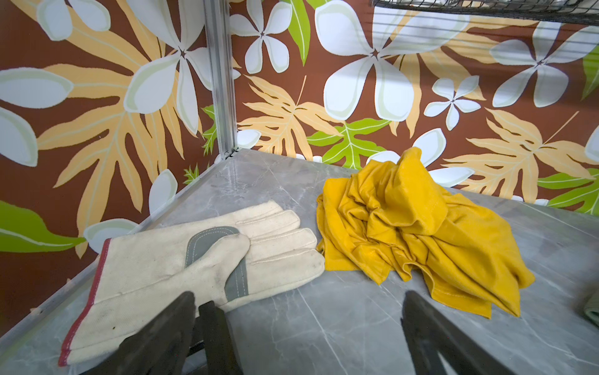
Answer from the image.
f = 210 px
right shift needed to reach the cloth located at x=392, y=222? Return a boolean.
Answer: true
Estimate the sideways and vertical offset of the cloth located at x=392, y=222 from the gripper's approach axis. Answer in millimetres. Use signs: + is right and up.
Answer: [119, -67]
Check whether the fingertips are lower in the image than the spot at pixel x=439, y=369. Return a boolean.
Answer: false
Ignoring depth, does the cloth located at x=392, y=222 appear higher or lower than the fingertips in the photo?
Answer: higher
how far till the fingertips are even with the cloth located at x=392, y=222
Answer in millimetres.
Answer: 151
